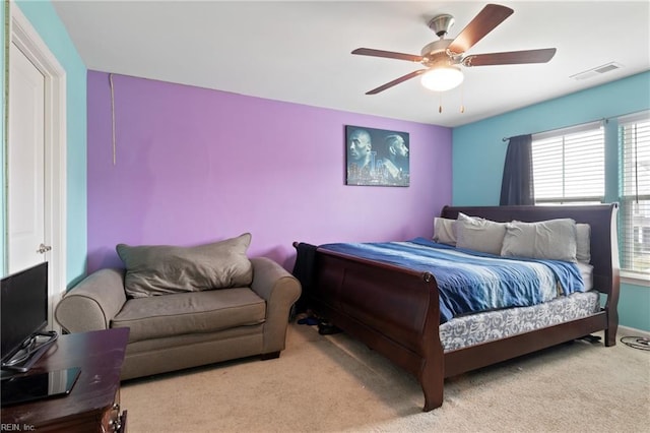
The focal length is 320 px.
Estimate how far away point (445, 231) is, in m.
3.908
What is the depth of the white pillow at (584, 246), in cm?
280.3
